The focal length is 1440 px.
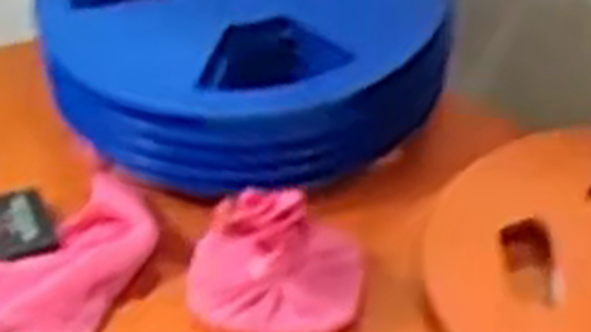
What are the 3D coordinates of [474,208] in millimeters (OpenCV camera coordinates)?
(129, 30, 1033)

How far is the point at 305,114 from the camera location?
1.025m

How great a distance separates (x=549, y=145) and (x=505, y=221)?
72 millimetres

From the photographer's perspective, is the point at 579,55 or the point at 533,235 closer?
the point at 533,235

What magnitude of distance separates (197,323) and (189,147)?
13.7 cm

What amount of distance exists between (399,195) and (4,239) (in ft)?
0.947

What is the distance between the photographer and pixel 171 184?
106.7cm

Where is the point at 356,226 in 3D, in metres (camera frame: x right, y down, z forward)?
(0.045, 0.044, 1.047)

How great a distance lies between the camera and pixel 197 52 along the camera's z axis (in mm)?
1070

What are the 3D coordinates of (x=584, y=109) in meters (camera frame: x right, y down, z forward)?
(0.299, -0.059, 1.484)

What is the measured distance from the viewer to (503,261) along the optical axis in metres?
1.004

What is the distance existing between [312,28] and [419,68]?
0.097 metres

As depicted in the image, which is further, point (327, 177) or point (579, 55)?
point (579, 55)

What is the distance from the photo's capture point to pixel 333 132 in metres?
1.044

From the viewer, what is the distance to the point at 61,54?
42.39 inches

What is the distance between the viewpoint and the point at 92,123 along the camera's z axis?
3.430 feet

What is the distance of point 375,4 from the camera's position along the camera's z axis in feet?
3.581

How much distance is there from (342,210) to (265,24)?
150 millimetres

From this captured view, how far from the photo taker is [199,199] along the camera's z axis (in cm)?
107.4

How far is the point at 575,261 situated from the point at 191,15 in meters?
0.344
